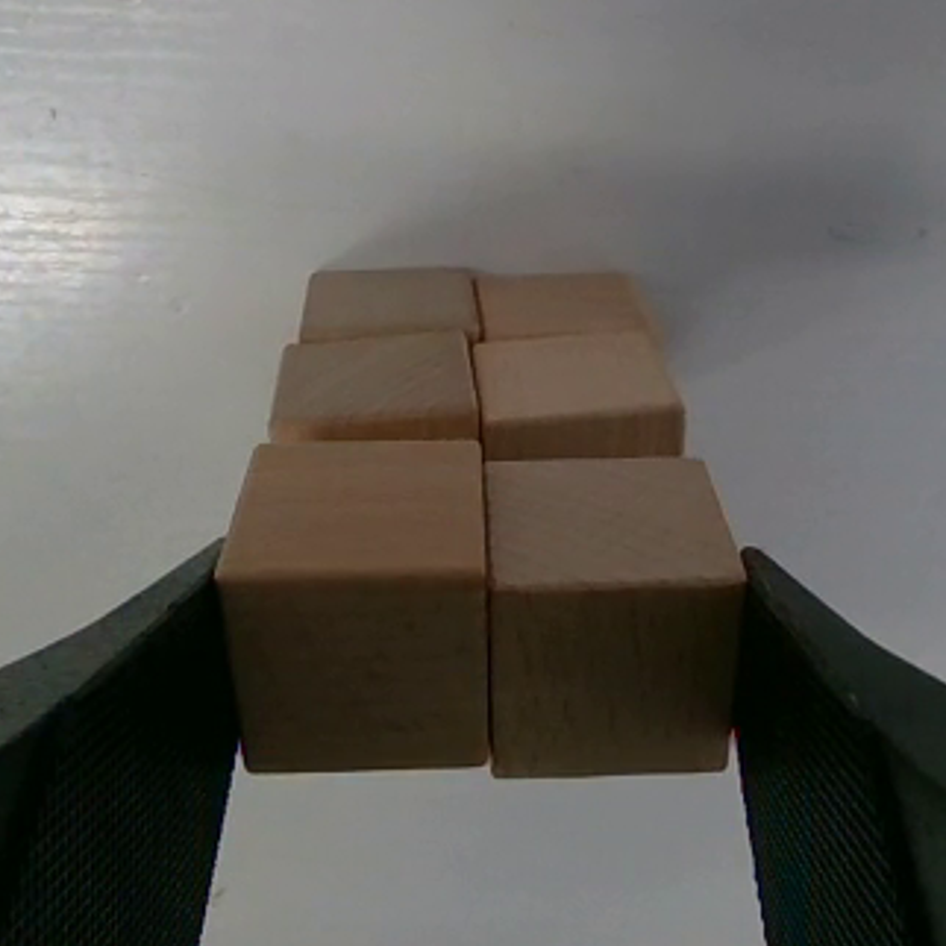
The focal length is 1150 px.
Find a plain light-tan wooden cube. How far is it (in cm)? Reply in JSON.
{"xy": [615, 568], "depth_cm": 13.3}
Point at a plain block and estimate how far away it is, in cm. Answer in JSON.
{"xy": [562, 398], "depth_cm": 17.0}
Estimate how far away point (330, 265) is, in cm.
21.3
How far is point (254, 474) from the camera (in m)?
0.146
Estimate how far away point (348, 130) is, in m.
0.202
